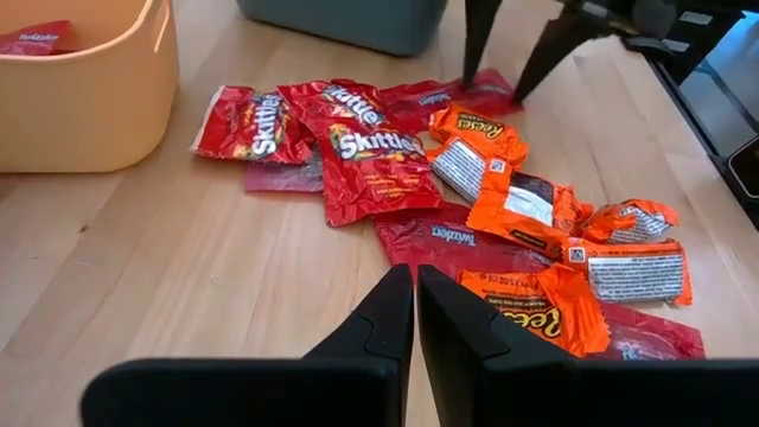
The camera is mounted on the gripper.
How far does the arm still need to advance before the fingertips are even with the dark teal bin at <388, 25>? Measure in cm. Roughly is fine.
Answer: Close to 26 cm.
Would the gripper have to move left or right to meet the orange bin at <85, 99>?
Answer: Left, I think.
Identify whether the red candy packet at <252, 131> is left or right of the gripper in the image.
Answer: The red candy packet at <252, 131>? left.
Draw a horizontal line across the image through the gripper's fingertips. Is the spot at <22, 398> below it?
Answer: Yes.
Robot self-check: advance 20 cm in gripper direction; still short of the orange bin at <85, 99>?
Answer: no
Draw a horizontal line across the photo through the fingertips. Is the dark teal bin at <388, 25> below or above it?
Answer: The dark teal bin at <388, 25> appears above the fingertips in the photo.
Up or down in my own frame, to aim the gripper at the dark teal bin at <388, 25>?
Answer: You'd move up.
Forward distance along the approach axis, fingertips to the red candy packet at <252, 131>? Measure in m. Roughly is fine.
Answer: Something like 0.14 m.
